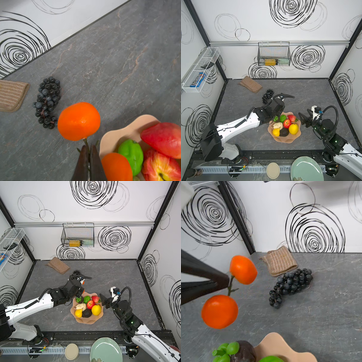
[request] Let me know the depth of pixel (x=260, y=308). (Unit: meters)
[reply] ~0.490 m
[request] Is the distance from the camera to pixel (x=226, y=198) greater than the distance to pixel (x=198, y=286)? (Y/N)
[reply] Y
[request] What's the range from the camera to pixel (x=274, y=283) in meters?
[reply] ~0.585 m
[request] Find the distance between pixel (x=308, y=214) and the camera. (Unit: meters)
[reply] ~0.660 m
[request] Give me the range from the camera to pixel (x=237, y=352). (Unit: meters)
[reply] ~0.260 m
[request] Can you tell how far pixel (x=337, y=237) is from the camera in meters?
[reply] ~0.607 m
